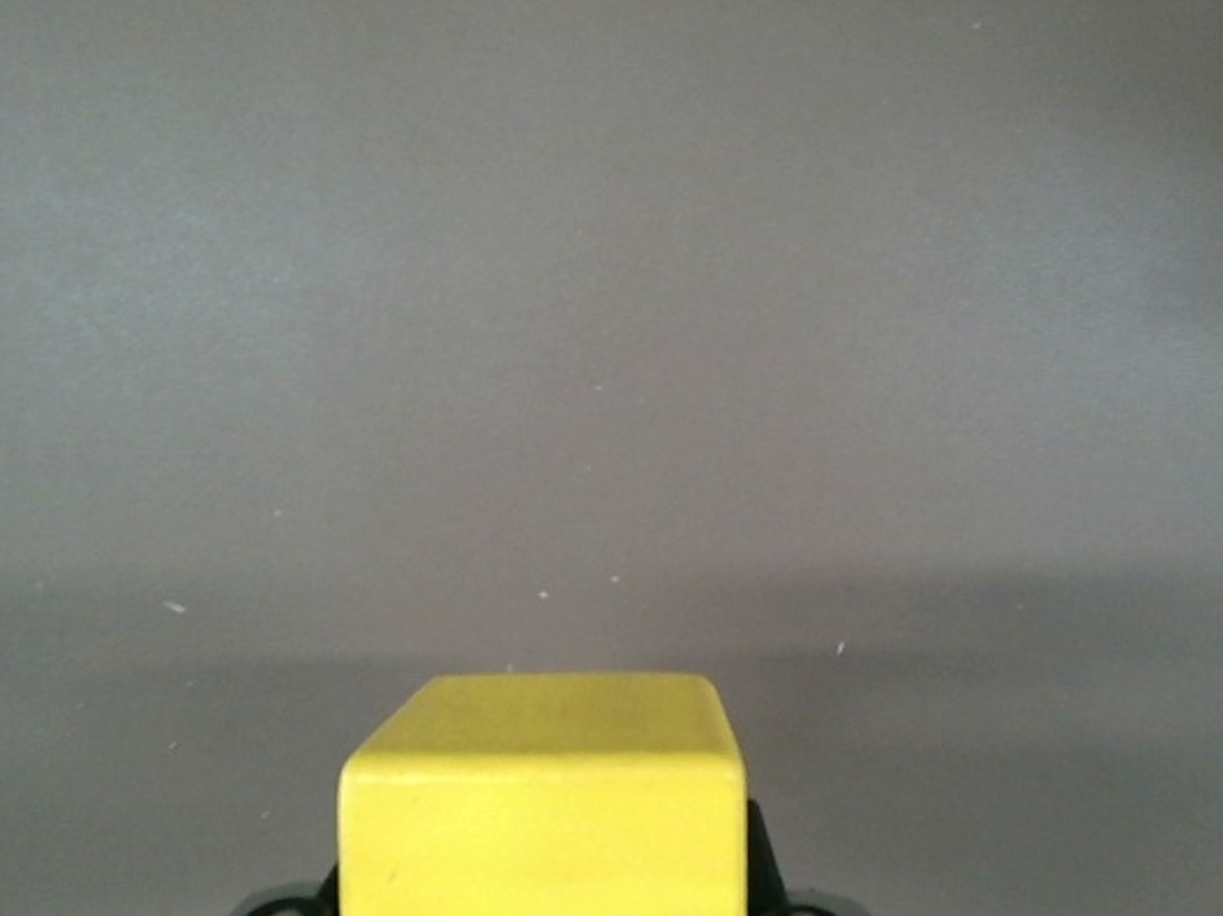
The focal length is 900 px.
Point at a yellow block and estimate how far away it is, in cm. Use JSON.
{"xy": [543, 829], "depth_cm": 10.5}
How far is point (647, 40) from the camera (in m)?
0.248
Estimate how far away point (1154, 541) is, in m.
0.265
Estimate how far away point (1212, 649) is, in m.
0.269
